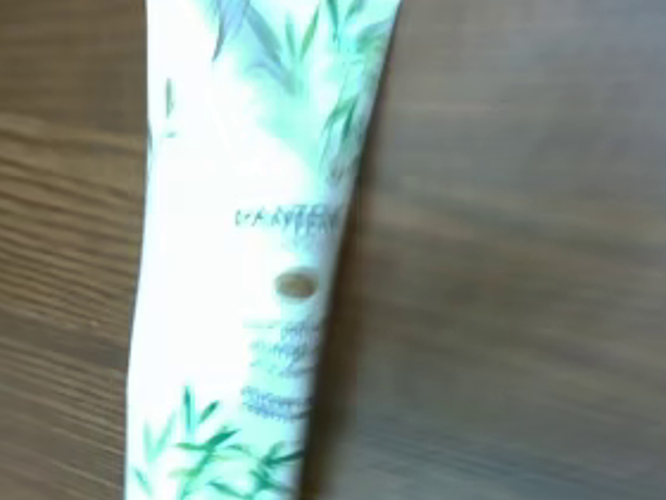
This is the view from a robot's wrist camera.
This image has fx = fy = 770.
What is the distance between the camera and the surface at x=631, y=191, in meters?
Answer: About 0.213 meters
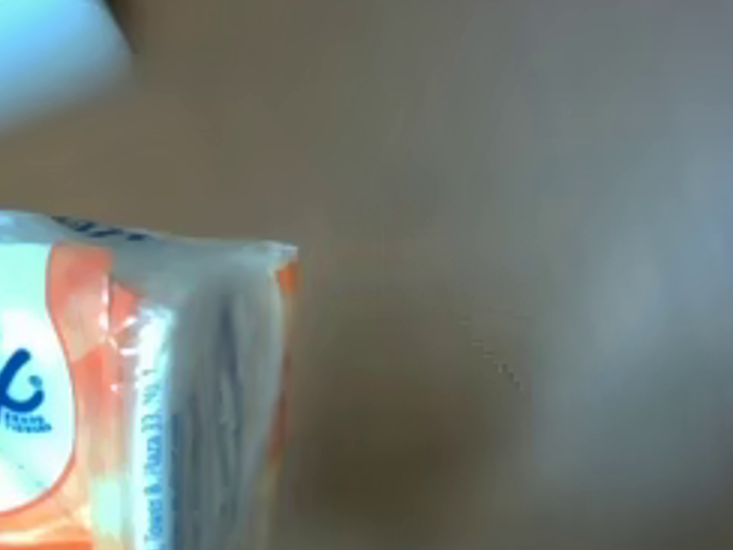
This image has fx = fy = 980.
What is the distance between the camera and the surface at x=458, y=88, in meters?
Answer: About 0.232 meters
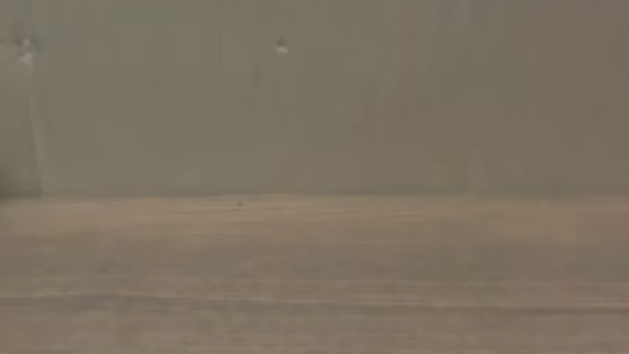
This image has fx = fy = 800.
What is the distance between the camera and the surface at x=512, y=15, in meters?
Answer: About 0.618 meters
